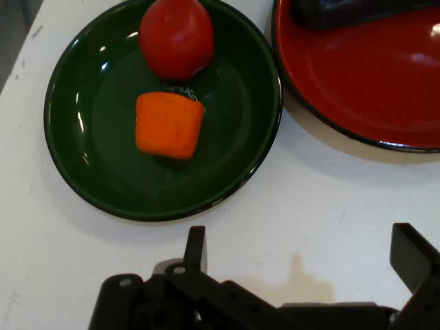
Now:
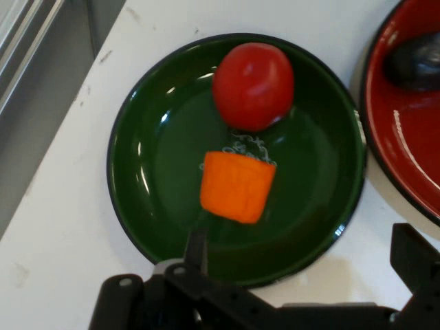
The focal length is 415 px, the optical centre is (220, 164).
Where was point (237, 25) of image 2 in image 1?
out of view
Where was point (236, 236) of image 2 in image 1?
[175, 177]
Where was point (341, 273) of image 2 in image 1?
[271, 196]
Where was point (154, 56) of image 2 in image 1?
[84, 25]
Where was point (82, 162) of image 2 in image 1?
[21, 130]
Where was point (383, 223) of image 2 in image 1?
[303, 147]
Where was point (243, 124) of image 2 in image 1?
[170, 71]
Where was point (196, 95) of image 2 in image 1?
[126, 55]
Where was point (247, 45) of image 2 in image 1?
out of view
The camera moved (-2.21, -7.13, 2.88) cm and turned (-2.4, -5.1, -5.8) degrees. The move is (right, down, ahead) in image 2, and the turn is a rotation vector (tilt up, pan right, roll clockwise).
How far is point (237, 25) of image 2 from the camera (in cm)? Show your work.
Same point in image 1: out of view, so can't triangulate
Estimated depth ≈ 42.1 cm
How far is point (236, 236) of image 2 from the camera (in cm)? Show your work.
Same point in image 1: (175, 177)
Lens distortion: small
With the camera's turn undone = (175, 177) rotated by (2.4, 5.1, 5.8) degrees = (212, 157)
Parallax in y = 157 - 236 = -79 px
Pixels from centre = 157 - 164 = -7 px
Depth = (focal length × move down - pixels from centre × move ahead) / parallax = (415 × (-7.13) - (-7) × 2.88) / (-79) = (-2958.95 - (-20.16)) / (-79) = -2938.79 / (-79) = 37.2 cm
